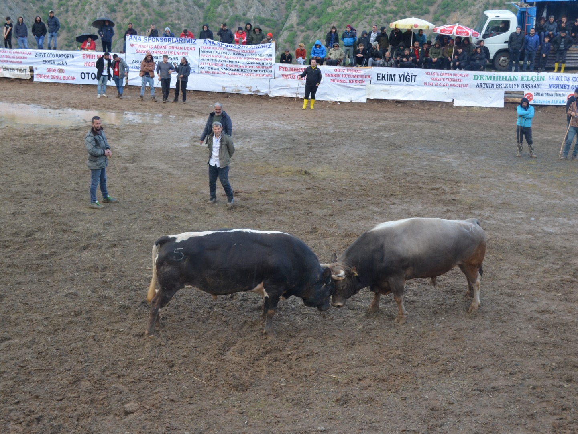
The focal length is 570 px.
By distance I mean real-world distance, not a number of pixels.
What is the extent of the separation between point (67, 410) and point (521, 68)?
2897 centimetres

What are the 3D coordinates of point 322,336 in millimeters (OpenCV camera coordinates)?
(448, 1600, 7648)

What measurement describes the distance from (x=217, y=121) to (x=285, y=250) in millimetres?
7675

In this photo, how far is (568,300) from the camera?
866 centimetres

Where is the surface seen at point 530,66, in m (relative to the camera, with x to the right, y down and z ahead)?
(12.36, -7.70, 29.16)

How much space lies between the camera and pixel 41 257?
954cm

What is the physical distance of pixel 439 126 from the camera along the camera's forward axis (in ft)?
70.9

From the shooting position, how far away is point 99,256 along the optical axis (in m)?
9.74

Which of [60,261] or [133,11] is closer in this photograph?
[60,261]

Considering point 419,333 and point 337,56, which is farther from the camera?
point 337,56

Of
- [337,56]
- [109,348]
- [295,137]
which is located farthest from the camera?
[337,56]

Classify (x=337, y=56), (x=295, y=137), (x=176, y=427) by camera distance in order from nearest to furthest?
(x=176, y=427), (x=295, y=137), (x=337, y=56)

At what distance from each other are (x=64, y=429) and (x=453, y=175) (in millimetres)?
12013

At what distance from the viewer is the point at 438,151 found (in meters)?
17.8

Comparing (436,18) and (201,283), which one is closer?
(201,283)

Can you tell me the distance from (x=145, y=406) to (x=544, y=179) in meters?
12.7

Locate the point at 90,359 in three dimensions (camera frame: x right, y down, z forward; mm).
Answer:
(-2374, 1711, 6895)

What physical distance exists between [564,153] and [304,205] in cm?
964

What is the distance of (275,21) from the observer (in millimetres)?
51327

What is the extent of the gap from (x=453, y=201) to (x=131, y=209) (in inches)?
281

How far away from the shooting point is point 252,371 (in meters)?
6.84

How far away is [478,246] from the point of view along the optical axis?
823 cm

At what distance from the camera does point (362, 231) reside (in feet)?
36.8
